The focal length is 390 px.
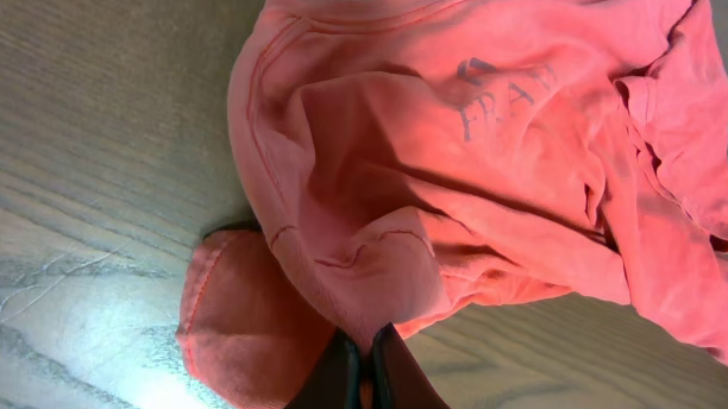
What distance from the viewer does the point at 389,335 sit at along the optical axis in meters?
0.080

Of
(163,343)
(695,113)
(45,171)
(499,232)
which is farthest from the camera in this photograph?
(695,113)

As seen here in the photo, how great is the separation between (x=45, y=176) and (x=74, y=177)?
0.011 m

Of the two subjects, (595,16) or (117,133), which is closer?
(117,133)

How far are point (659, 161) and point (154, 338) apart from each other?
38.2 cm

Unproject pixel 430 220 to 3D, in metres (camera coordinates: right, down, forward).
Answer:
(0.039, 0.009, 0.229)

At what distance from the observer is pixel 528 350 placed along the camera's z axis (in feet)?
0.944

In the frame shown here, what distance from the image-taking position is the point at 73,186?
0.187m

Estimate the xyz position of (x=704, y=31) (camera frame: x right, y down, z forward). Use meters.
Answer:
(0.287, -0.146, 0.319)

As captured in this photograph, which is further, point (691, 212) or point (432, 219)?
point (691, 212)

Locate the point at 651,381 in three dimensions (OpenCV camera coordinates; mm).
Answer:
(254, 156, 338)

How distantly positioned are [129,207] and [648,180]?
0.369 metres

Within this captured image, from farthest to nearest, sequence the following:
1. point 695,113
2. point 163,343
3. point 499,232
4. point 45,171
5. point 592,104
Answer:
point 695,113 → point 592,104 → point 499,232 → point 163,343 → point 45,171

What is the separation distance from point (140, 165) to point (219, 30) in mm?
83

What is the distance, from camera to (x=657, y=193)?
313 millimetres

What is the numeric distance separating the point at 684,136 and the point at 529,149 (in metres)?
0.162

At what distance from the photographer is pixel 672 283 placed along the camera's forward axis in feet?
0.978

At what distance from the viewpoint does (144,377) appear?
200 mm

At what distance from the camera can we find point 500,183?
10.00 inches

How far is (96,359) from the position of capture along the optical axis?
19.3 cm

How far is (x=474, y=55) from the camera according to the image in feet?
0.828

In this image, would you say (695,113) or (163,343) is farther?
(695,113)

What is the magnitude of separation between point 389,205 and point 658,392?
0.321 m
